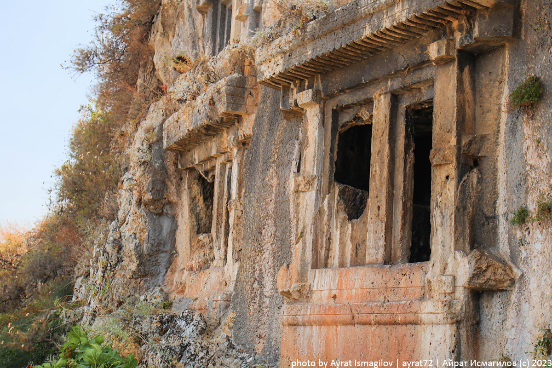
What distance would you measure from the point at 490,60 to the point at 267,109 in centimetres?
293

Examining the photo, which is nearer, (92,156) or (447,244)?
(447,244)

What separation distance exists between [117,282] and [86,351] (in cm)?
310

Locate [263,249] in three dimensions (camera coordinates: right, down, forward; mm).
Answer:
(-134, 691, 6594)

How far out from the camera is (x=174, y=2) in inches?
418

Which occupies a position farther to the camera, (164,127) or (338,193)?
(164,127)

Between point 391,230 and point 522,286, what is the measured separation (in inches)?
49.3

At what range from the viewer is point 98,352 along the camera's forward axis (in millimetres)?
6418

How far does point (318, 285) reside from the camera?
5629 millimetres

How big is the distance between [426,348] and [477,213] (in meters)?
1.05

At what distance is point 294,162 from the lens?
20.9ft

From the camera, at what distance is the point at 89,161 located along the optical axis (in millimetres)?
12953

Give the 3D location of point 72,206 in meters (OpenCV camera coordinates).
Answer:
(-4.30, 0.48, 13.13)

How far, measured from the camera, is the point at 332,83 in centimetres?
593

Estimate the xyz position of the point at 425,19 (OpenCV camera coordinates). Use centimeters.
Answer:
(114, -126, 476)

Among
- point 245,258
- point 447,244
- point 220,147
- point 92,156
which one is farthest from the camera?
point 92,156

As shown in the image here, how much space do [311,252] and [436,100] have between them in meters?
1.85

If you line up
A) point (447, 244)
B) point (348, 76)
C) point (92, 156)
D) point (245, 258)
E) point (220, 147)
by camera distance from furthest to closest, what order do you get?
1. point (92, 156)
2. point (220, 147)
3. point (245, 258)
4. point (348, 76)
5. point (447, 244)

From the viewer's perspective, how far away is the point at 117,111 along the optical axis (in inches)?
496

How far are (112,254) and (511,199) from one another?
22.7 feet

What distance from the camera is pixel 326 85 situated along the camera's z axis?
6.00m

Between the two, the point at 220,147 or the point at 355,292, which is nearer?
the point at 355,292

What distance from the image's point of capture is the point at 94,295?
987 centimetres
